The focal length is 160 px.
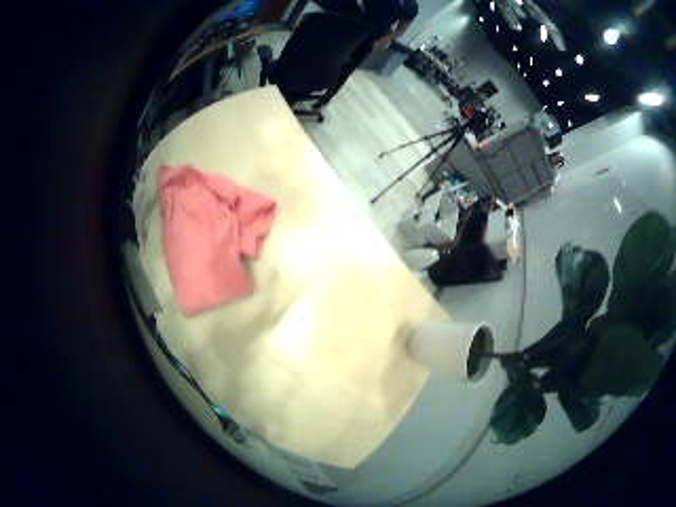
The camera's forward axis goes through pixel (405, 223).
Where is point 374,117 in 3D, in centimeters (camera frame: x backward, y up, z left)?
(-185.5, 141.6, 41.0)

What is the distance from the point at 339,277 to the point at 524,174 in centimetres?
197.4

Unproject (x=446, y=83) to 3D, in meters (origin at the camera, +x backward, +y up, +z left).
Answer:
(-4.141, 4.724, -1.391)

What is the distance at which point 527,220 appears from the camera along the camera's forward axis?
140.5cm

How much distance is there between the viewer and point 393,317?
434 mm

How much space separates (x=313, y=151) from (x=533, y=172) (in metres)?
1.975

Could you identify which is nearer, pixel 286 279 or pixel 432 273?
pixel 286 279

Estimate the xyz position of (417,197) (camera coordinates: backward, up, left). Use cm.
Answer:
(-185.5, 30.4, -13.7)

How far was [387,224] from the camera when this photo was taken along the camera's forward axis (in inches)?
57.97

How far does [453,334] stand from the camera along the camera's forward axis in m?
0.353

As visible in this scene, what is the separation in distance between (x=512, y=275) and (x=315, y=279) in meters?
1.296

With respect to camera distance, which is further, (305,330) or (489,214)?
(489,214)

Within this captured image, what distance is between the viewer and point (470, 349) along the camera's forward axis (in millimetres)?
406

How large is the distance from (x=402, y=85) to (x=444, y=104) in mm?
2037

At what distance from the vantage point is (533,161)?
134.4 centimetres

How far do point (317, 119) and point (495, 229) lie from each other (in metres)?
1.909

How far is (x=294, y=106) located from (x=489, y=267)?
7.679 feet

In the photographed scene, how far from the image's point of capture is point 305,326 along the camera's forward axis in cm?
28.5

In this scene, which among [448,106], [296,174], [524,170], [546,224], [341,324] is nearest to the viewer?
[341,324]

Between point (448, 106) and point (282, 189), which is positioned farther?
point (448, 106)

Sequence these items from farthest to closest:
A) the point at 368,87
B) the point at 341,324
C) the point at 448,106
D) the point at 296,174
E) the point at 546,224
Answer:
the point at 448,106 → the point at 368,87 → the point at 546,224 → the point at 296,174 → the point at 341,324

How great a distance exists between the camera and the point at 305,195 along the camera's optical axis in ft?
1.252

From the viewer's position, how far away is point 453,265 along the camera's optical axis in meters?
1.299
